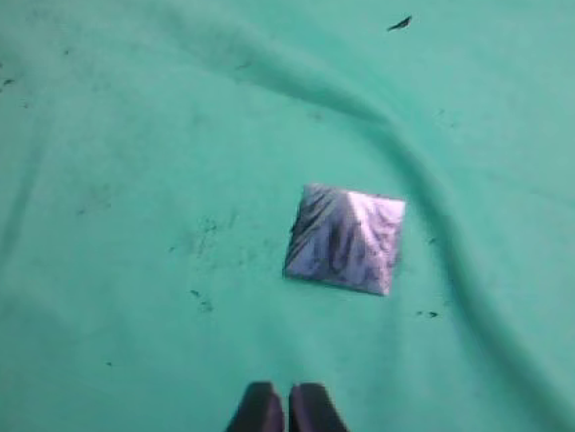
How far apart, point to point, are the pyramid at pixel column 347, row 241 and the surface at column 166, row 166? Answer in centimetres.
12.2
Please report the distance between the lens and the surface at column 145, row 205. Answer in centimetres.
39.7
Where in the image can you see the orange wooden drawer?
orange wooden drawer not found
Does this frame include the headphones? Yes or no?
no
